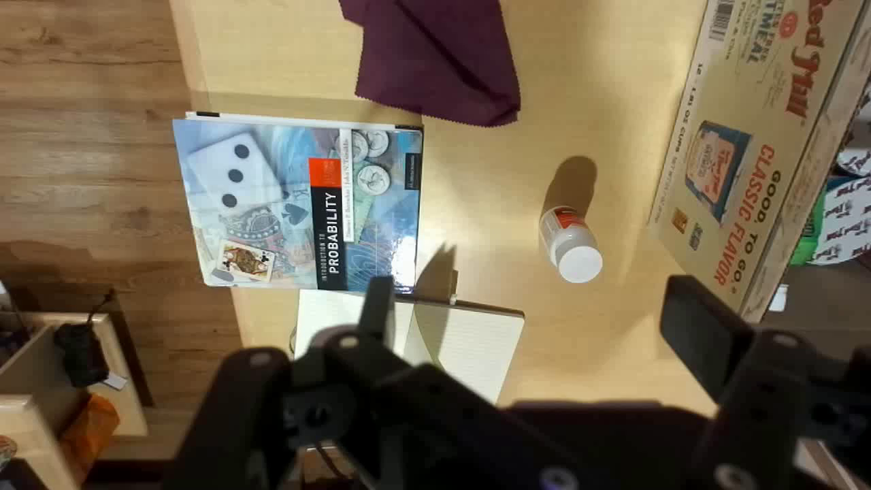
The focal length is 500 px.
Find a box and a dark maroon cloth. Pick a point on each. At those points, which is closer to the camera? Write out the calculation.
Box: pixel (781, 63), depth ~ 36.6 cm
Dark maroon cloth: pixel (437, 63), depth ~ 48.4 cm
Comparison: 36.6 < 48.4
Closer to the camera: box
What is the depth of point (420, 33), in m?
0.471
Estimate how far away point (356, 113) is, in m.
0.508
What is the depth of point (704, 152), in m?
0.464
